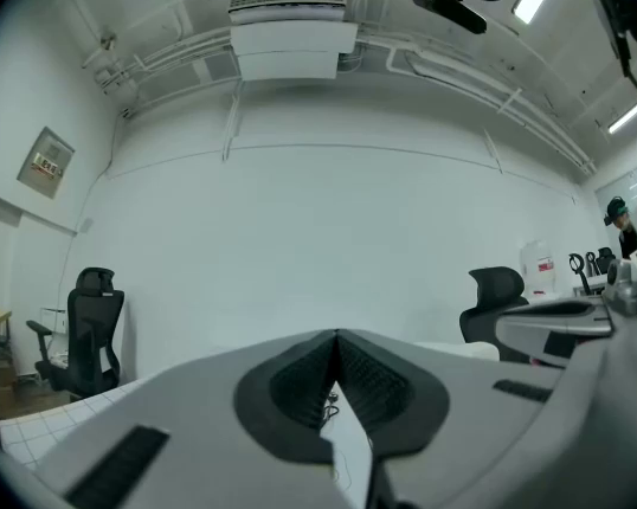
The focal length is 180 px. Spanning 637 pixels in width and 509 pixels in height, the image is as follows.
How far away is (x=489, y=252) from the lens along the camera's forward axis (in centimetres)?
96.1

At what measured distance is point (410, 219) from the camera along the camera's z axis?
100.1 cm

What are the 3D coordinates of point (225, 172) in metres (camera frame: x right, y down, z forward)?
(-0.632, -0.543, 1.068)

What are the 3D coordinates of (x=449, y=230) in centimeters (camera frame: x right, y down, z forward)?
(85.7, -15.3, 99.0)

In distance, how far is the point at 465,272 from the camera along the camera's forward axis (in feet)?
3.078

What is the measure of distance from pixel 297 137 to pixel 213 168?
625 millimetres

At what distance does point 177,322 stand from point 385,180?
1564mm

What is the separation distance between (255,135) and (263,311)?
3.935 feet

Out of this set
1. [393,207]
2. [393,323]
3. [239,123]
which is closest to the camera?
[393,323]

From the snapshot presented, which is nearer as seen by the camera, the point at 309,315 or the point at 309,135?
the point at 309,315

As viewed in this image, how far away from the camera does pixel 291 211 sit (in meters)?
1.013

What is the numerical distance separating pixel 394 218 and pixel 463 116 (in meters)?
1.633

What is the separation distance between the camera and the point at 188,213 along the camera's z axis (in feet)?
3.334

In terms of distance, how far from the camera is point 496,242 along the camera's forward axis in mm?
974

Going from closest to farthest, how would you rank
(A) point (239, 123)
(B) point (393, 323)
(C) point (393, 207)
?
(B) point (393, 323)
(C) point (393, 207)
(A) point (239, 123)

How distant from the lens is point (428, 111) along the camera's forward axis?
1200 millimetres

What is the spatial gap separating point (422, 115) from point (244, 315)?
2.080 meters

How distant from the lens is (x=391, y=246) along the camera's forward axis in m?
0.972

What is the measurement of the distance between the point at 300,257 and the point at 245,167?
713mm

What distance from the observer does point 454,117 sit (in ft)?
3.942

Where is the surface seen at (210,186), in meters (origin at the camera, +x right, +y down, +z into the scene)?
(-0.724, -0.440, 1.050)

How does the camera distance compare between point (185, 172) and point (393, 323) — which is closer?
point (393, 323)

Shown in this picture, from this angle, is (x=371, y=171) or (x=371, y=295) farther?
(x=371, y=171)
